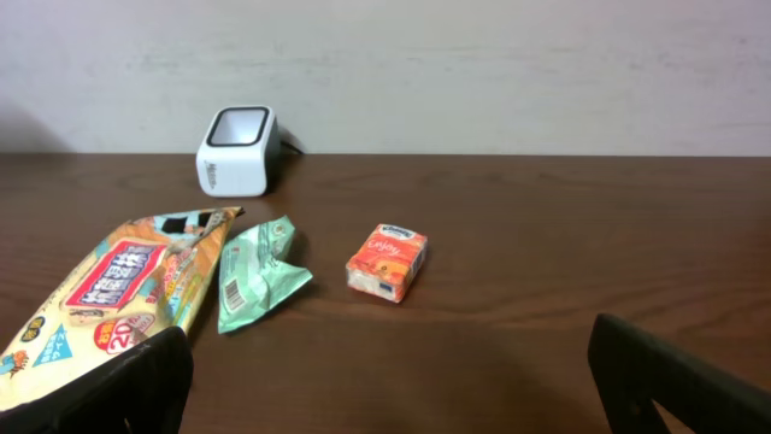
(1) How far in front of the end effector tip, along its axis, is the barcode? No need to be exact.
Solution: 18 cm
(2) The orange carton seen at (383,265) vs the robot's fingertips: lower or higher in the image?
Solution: higher
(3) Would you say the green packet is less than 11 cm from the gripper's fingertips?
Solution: no
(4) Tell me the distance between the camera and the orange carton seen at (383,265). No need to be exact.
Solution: 33 cm
